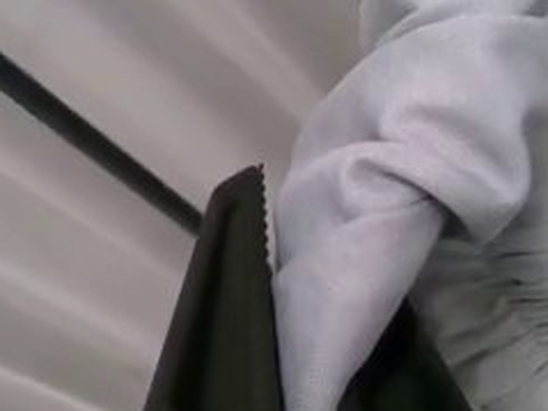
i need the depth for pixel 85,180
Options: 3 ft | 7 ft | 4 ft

4 ft

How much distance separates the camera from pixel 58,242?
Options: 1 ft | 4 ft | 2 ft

4 ft

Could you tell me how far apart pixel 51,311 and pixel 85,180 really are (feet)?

1 ft

